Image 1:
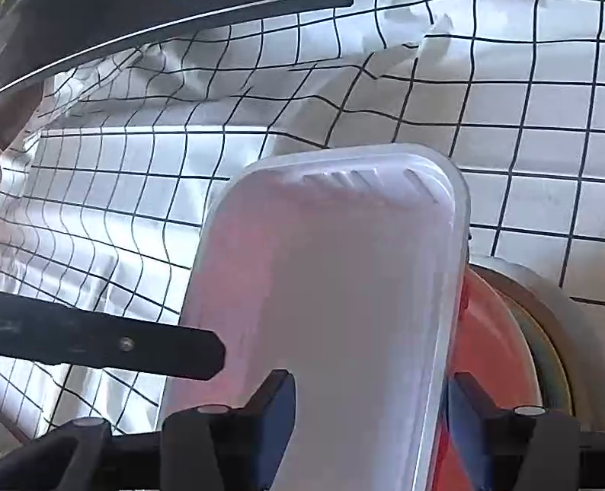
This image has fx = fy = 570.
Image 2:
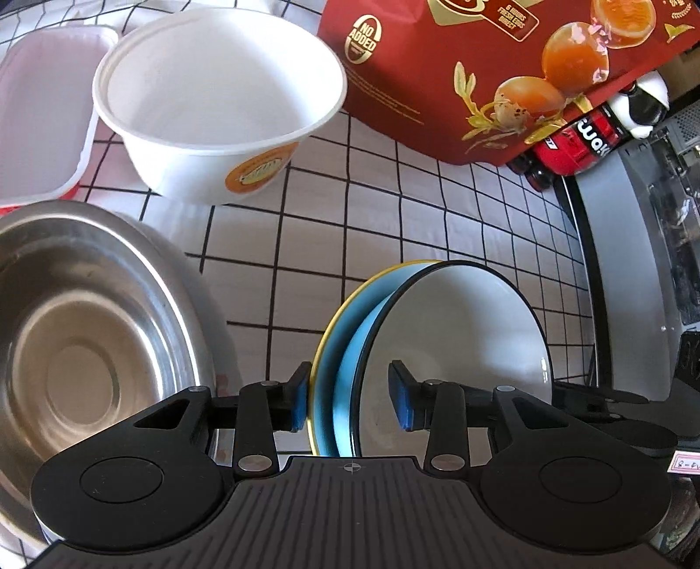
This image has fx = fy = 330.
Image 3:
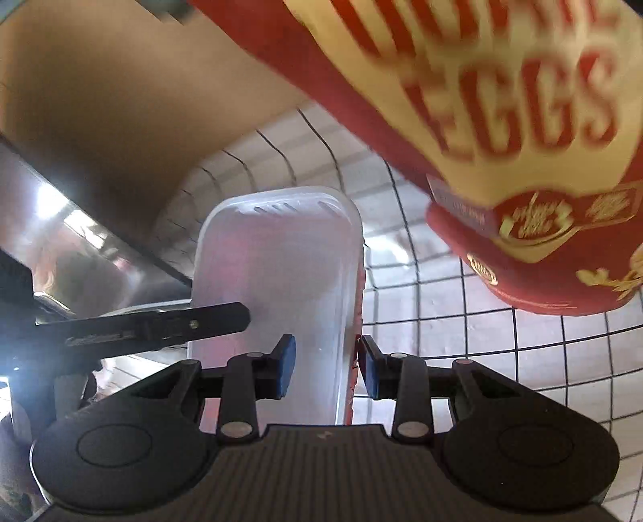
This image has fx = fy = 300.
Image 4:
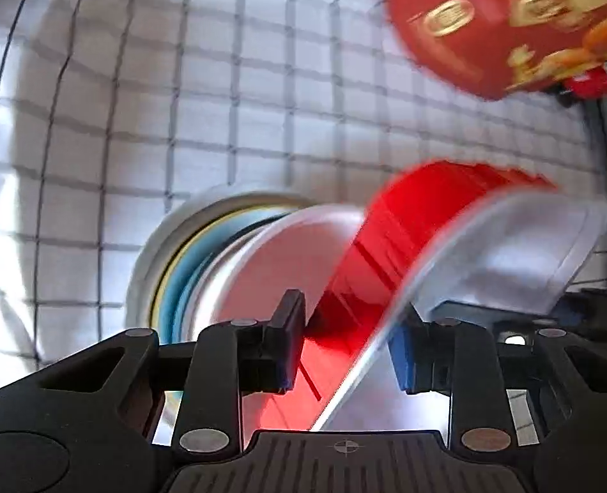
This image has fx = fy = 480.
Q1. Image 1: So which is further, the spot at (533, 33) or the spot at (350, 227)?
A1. The spot at (533, 33)

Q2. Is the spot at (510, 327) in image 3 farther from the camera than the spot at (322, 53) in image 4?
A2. No

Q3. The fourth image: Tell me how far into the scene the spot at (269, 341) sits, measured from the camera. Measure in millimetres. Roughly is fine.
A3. Around 103 millimetres

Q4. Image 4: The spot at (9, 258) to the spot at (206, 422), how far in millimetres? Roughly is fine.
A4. Around 249 millimetres

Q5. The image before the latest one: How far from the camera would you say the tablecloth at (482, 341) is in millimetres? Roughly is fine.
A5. Around 234 millimetres

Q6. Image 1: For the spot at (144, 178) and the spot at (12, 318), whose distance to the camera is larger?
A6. The spot at (144, 178)

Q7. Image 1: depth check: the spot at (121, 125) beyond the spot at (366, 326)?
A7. Yes

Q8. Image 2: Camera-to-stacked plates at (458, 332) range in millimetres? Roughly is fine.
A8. Around 178 millimetres

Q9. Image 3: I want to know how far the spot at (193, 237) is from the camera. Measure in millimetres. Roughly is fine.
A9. Around 404 millimetres

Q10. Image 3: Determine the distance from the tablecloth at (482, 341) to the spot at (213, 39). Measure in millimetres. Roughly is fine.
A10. Around 347 millimetres

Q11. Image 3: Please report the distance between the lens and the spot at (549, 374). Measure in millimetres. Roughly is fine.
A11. Around 187 millimetres

